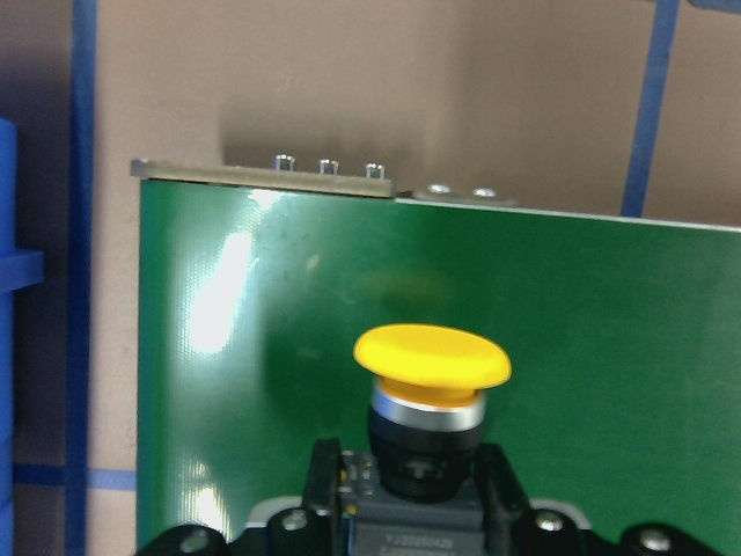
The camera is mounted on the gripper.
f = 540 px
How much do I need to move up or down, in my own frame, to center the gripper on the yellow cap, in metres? 0.040 up
